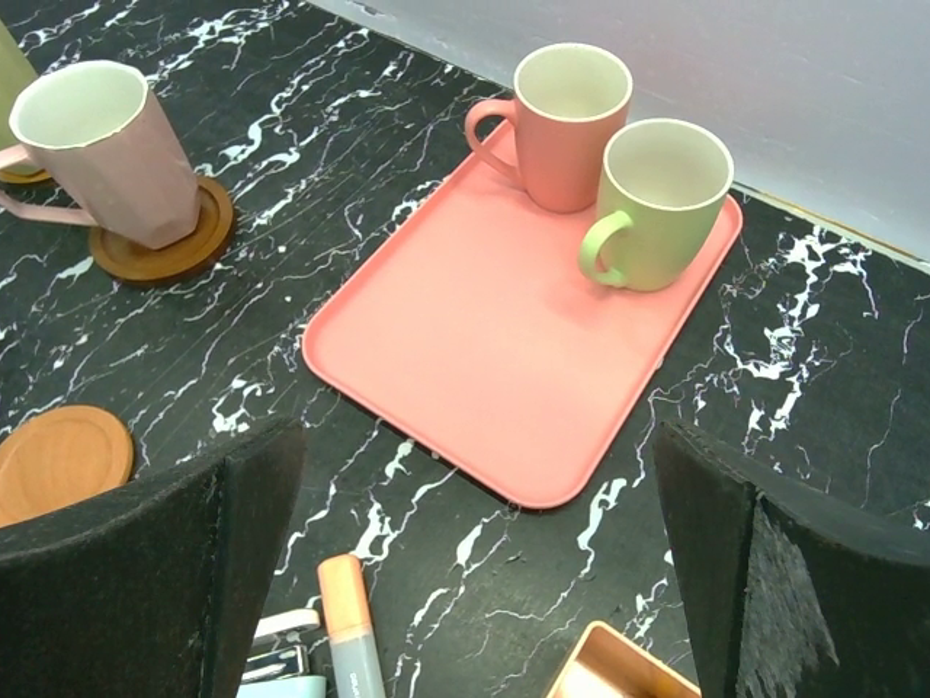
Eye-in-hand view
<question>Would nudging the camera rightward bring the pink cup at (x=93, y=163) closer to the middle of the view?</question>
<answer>No.</answer>
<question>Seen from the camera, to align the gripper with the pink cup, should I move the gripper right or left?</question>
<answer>Left.</answer>
